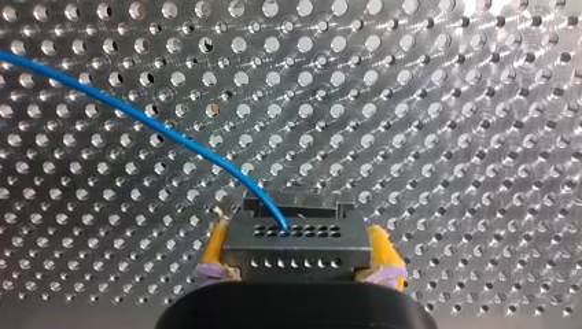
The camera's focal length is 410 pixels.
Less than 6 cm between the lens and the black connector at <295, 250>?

No.

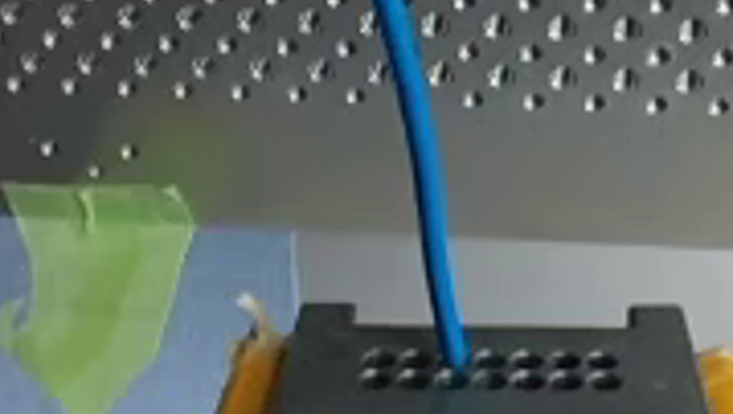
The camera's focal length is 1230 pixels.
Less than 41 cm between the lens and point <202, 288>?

No.

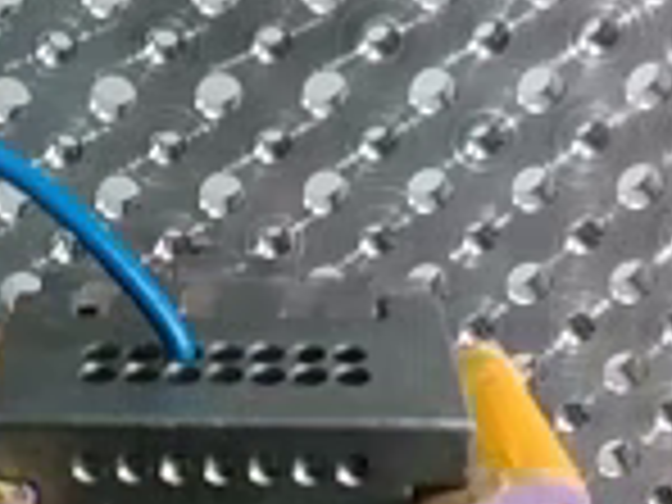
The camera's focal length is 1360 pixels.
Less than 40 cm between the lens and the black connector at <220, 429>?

Yes.

